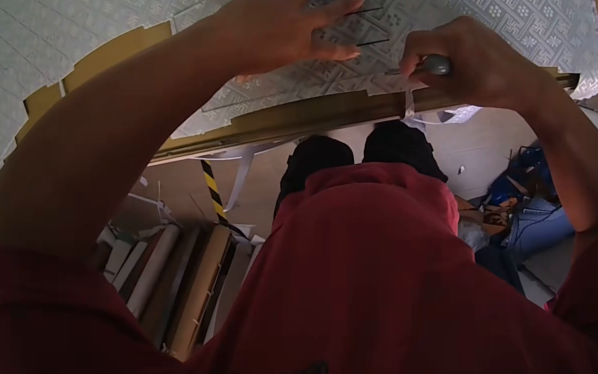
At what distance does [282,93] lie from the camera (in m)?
0.37

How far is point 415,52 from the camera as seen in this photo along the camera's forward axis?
0.771ft

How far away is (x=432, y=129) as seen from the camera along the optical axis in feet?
3.93

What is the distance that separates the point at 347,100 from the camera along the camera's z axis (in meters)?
0.36

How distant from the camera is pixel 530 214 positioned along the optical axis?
1063mm

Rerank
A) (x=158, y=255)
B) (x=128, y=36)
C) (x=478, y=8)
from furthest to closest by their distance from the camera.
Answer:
1. (x=158, y=255)
2. (x=128, y=36)
3. (x=478, y=8)

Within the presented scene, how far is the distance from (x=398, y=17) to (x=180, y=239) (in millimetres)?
1559

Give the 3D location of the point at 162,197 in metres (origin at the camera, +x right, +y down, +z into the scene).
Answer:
(-0.777, 0.075, 1.626)

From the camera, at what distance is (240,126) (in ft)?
1.30

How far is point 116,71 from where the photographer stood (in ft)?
0.50

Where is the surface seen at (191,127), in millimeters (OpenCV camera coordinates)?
(-152, -80, 405)

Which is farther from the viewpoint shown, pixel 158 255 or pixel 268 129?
pixel 158 255

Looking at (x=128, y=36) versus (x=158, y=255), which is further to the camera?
(x=158, y=255)

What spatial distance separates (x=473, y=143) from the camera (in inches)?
47.96

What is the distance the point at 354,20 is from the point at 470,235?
134.0 centimetres

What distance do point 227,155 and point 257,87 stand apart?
23.1cm

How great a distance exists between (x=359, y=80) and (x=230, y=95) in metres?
0.16

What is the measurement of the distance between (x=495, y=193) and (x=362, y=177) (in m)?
1.14

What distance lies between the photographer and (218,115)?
0.39m

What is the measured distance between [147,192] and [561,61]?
1839mm

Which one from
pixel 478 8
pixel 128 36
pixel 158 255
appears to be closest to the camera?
pixel 478 8

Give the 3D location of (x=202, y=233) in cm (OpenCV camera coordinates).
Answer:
(-51.8, 25.6, 158.3)
